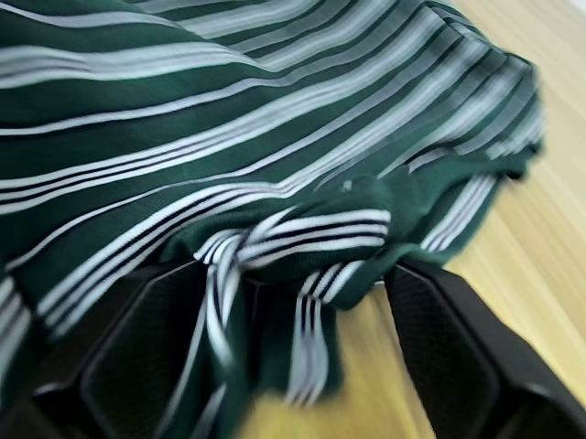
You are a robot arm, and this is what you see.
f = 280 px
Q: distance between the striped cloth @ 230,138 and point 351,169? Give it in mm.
Approximately 59 mm

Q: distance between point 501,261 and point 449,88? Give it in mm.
Approximately 119 mm

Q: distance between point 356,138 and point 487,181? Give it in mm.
Approximately 74 mm

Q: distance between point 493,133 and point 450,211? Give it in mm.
Approximately 80 mm

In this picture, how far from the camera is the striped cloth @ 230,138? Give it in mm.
Approximately 127 mm

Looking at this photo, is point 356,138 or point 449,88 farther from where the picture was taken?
Point 449,88

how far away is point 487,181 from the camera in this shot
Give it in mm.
Approximately 150 mm

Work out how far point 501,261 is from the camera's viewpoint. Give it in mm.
Approximately 138 mm

